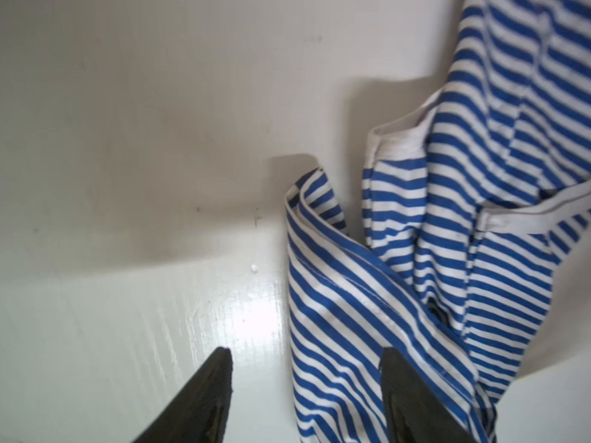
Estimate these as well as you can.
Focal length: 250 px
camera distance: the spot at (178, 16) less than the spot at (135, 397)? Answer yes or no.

yes

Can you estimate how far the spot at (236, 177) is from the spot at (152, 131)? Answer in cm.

about 4.0 centimetres

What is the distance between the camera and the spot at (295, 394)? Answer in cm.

about 15.3 centimetres

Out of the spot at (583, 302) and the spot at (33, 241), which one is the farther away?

the spot at (583, 302)

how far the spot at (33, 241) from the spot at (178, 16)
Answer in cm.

about 10.9 centimetres

